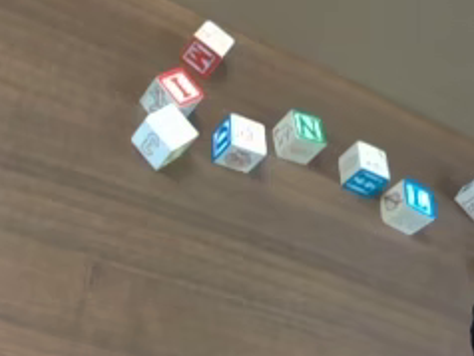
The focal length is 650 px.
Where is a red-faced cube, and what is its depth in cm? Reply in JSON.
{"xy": [172, 90], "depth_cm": 48.1}
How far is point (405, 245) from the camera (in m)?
0.542
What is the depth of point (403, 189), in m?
0.538
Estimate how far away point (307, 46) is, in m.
0.633
